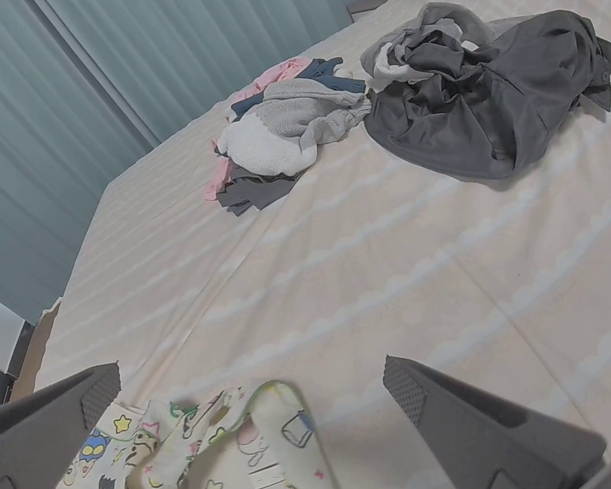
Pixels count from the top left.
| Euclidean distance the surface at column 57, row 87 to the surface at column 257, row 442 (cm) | 158 |
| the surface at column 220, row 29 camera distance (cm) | 109 |
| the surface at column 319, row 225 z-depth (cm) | 36 |
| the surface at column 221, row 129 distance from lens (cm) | 81 |
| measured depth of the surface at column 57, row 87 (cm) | 87 |
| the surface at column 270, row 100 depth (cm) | 46 |
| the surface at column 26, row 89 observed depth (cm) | 79 |
